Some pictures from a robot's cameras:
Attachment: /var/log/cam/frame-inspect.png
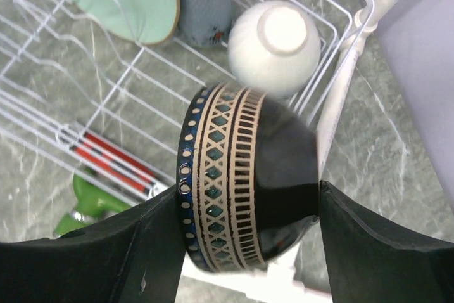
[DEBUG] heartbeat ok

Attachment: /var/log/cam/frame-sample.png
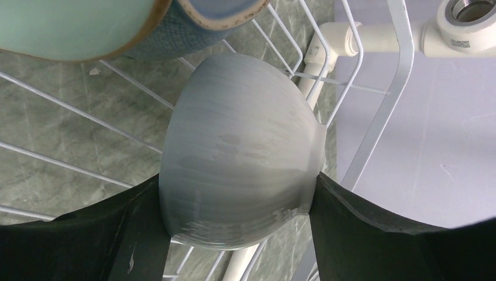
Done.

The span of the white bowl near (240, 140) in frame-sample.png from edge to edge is 3 inches.
